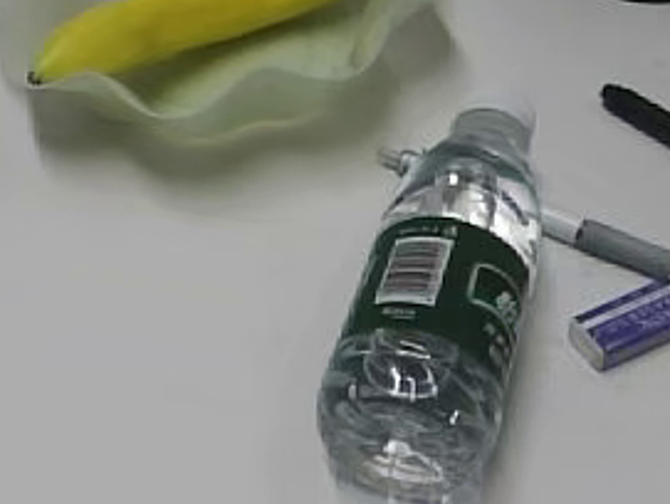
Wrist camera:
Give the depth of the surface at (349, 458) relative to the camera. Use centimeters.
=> 40.1cm
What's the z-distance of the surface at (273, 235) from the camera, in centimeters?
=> 49.8cm
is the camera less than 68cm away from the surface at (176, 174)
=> yes
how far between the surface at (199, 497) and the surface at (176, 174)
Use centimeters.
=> 16.5cm
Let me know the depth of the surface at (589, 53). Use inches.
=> 22.7in
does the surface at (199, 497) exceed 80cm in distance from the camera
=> no
